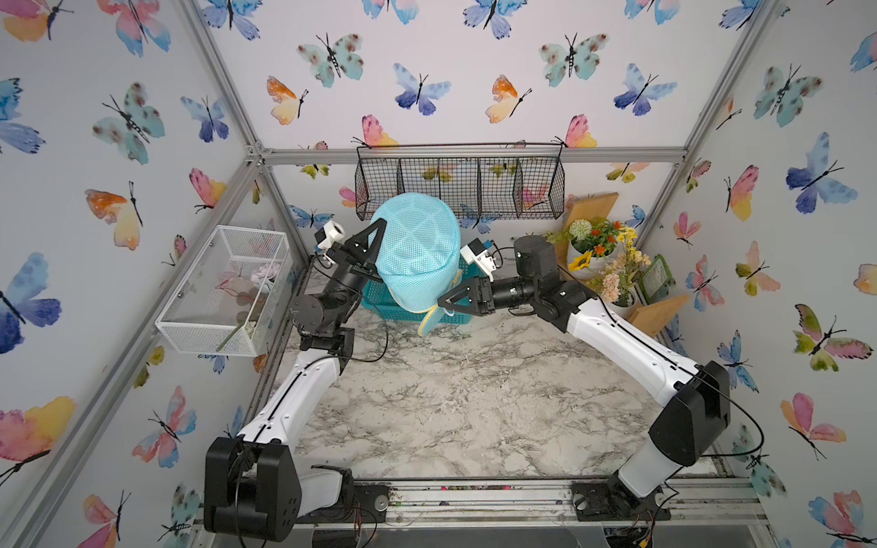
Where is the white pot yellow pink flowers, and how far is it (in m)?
(615, 281), 0.870 m
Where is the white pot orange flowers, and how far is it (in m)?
(591, 243), 0.992 m
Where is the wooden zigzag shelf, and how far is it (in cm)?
(598, 208), 99.9 cm
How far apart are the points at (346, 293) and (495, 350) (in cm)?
54.3
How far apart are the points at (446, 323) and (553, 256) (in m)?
0.522
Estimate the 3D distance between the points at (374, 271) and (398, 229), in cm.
8.5
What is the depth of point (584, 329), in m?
0.544
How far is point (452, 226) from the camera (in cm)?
60.0
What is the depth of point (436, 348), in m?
1.006
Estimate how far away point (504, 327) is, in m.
1.055
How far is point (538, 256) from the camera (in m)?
0.579
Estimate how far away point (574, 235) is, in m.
1.005
